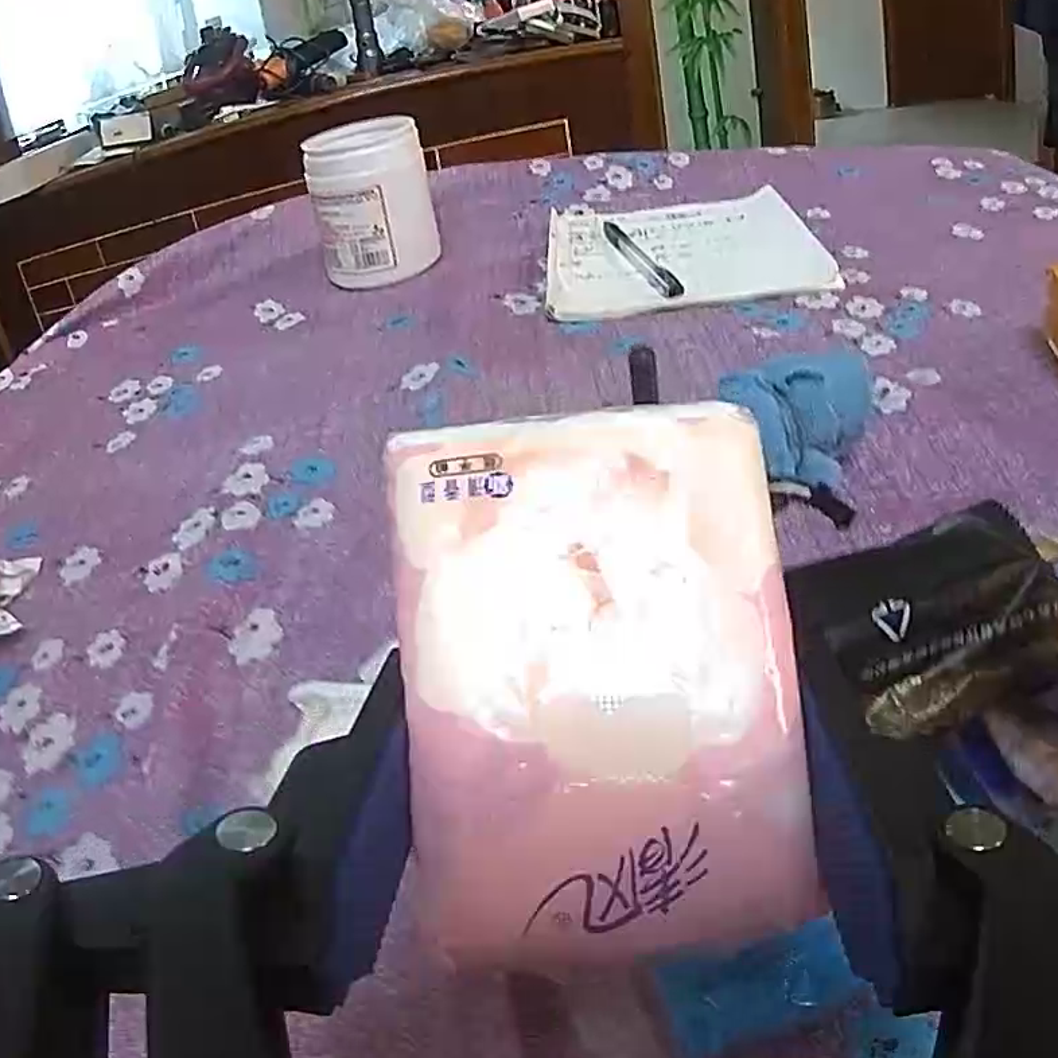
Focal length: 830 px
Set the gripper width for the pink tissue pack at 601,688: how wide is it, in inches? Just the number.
2.0
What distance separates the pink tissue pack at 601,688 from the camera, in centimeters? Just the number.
10.2
